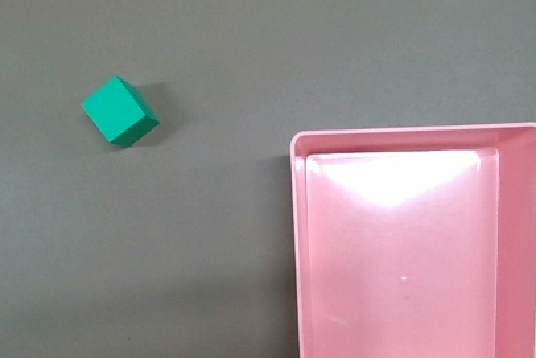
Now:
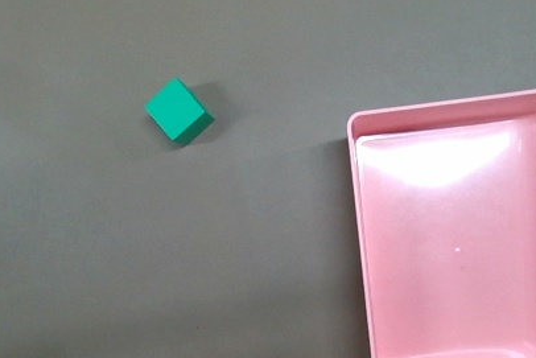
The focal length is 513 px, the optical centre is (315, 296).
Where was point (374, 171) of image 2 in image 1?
[321, 191]
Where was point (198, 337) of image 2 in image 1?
[129, 348]
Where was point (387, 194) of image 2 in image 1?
[334, 216]
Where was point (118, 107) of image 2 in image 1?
[56, 100]
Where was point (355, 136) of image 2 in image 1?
[303, 154]
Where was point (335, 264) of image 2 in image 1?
[277, 284]
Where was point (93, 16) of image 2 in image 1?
[34, 0]
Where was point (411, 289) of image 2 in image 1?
[353, 315]
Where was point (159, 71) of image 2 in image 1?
[102, 67]
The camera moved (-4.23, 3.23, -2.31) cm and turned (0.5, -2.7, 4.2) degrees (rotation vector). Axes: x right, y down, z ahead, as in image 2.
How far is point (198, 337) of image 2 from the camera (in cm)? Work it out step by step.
In image 1: (129, 348)
Lens distortion: small
With the camera's turn undone = (129, 348) rotated by (-0.5, 2.7, -4.2) degrees = (160, 364)
Disparity in x = 160 − 198 = -38 px
Pixels from centre = 160 − 315 = -155 px
Depth = (focal length × move right − pixels from centre × move ahead) / disparity = (513 × (-4.23) − (-155) × (-2.31)) / (-38) = (-2169.99 − 358.05) / (-38) = -2528.04 / (-38) = 66.5 cm
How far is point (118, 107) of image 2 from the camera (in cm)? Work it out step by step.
In image 1: (56, 100)
Lens distortion: small
With the camera's turn undone = (56, 100) rotated by (-0.5, 2.7, -4.2) degrees = (73, 128)
Disparity in x = 73 − 118 = -45 px
Pixels from centre = 73 − 315 = -242 px
Depth = (focal length × move right − pixels from centre × move ahead) / disparity = (513 × (-4.23) − (-242) × (-2.31)) / (-45) = (-2169.99 − 559.02) / (-45) = -2729.01 / (-45) = 60.6 cm
